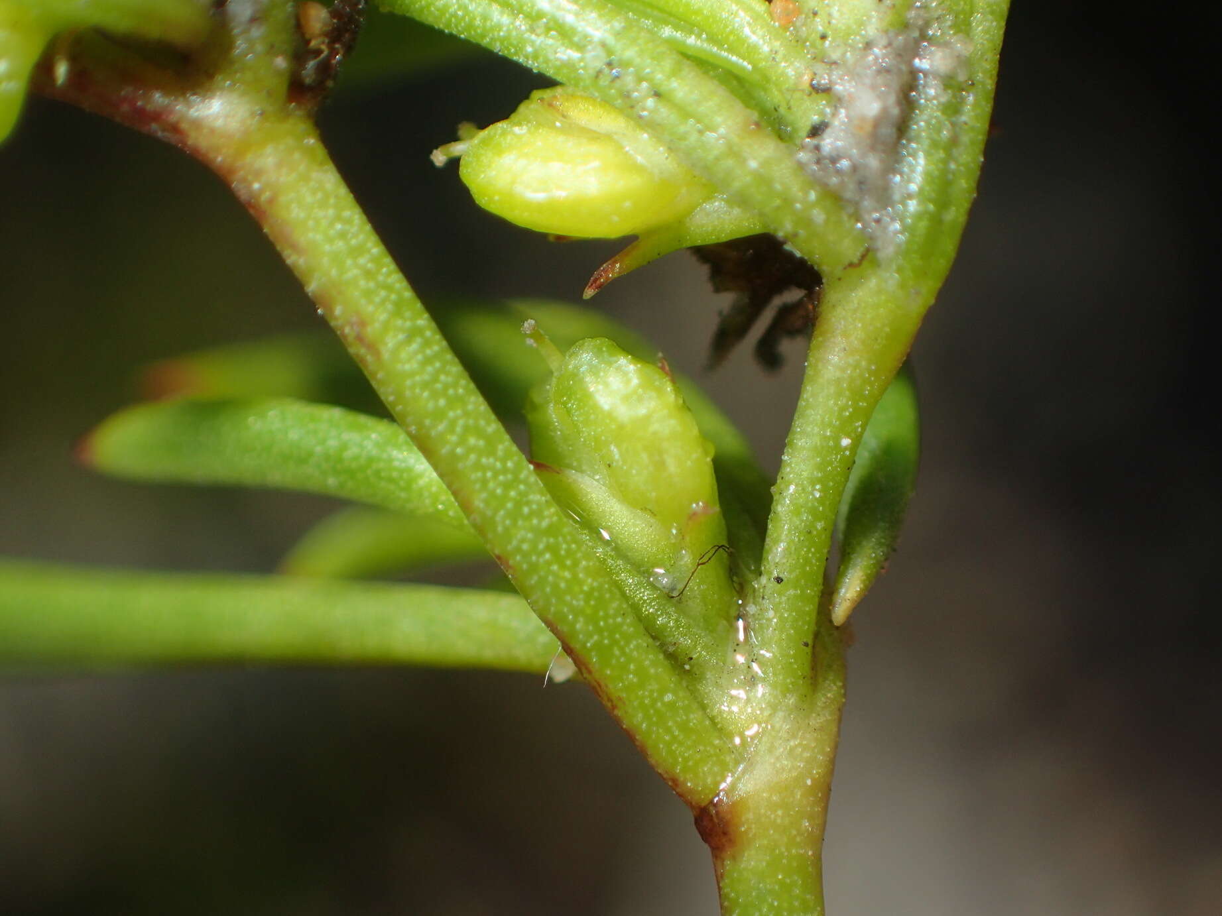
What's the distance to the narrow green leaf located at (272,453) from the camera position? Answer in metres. The camera is 0.018 m from the narrow green leaf located at (272,453).
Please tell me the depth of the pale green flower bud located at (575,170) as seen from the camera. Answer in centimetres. The camera is 1.6 cm from the pale green flower bud located at (575,170).
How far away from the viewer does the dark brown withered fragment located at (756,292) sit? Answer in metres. Roughly 0.018 m.
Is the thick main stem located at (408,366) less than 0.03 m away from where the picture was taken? yes
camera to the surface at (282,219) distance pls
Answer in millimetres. About 15 mm from the camera.
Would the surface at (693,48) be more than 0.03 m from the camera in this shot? no
